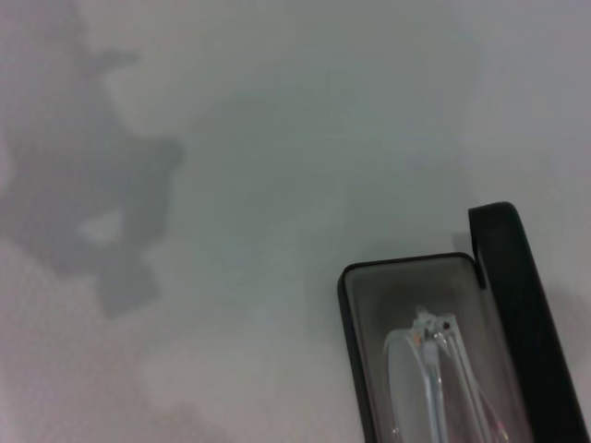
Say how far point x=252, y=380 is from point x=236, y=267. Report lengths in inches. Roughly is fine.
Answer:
2 inches
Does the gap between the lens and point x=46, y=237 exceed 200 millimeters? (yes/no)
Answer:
yes
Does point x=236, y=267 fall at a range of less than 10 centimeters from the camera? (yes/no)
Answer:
no
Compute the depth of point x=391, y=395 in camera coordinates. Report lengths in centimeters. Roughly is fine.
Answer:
24 centimeters
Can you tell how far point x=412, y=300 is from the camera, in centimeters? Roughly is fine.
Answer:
25 centimeters
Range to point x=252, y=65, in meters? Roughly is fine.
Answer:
0.32 meters
